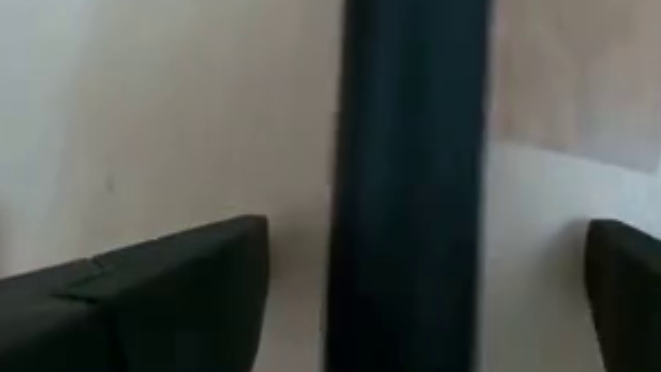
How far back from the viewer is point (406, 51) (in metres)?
0.081

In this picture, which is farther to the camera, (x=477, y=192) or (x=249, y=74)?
(x=249, y=74)

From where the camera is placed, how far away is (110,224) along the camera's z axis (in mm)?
108

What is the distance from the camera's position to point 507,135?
10.5 centimetres

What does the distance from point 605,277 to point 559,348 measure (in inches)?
0.51

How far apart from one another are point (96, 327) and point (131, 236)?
0.161 feet

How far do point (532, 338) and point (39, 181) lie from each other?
0.242 feet

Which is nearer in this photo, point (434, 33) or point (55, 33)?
point (434, 33)

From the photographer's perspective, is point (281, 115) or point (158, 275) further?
point (281, 115)

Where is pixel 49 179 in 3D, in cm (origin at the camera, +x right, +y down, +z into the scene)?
(-4.1, -0.1, 10.9)

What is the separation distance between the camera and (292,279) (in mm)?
107

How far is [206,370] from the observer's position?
8.1 centimetres

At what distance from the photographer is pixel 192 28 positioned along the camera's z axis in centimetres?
10.8

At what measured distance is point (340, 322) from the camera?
8.6 centimetres

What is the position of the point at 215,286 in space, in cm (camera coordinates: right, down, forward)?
(-1.3, 1.1, 8.3)

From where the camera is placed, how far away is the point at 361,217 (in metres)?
0.083

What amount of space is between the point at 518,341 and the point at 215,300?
0.150 feet

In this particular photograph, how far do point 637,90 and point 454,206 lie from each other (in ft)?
0.134

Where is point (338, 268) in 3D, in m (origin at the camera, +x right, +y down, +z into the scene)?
(0.001, 0.009, 0.086)

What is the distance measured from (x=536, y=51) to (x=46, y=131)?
7.2cm

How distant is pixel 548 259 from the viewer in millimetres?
105
